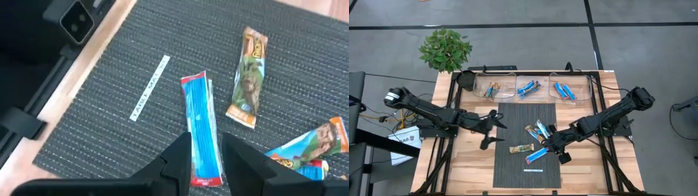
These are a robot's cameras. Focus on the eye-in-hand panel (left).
Query: With 300mm more along my pointing direction, would I still be short of the blue bar located at (200, 125)? Yes or no?
Result: no
